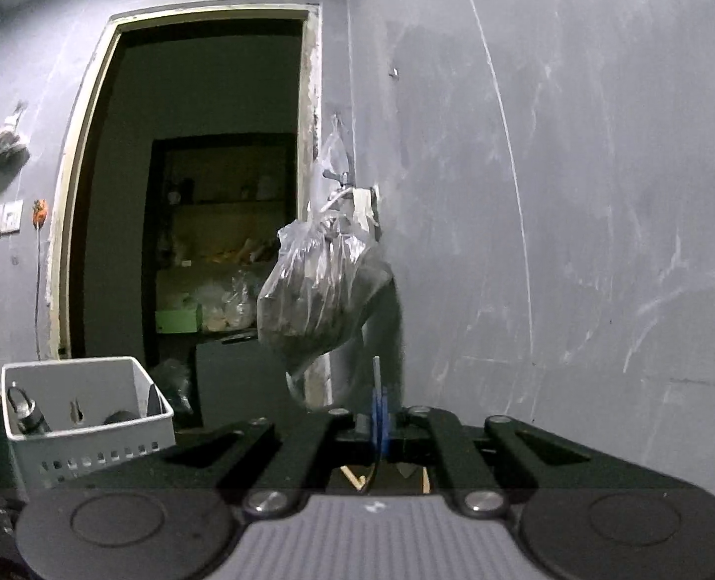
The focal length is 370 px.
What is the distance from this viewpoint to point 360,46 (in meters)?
0.88

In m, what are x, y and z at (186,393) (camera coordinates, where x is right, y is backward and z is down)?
(-0.877, -1.686, 0.514)

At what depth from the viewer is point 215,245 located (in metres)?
2.09

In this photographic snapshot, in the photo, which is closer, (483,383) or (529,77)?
(529,77)

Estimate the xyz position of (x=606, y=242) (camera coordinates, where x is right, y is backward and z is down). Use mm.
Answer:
(186, -231, -38)

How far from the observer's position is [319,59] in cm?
97.3

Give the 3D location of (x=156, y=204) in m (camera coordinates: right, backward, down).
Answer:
(-1.242, -1.999, -0.539)

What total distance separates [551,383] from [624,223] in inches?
6.25

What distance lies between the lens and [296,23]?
1.05m

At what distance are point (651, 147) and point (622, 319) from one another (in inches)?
5.01

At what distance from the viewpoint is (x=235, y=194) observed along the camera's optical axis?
2148mm

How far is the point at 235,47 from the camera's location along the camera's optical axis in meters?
1.65

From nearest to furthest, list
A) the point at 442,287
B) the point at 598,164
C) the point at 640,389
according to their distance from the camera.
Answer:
the point at 640,389 → the point at 598,164 → the point at 442,287

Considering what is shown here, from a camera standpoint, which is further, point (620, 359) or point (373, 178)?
point (373, 178)

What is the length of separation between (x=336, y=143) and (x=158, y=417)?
86.0 centimetres

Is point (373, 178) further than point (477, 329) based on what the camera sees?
Yes

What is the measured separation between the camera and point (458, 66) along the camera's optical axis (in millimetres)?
415

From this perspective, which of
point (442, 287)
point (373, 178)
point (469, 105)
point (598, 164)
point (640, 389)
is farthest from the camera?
point (373, 178)

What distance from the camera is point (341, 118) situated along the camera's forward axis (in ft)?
3.14

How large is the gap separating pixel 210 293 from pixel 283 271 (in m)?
1.62

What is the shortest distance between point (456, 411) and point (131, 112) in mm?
2481

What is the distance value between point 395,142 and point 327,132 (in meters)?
0.36

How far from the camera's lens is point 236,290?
210.0 cm
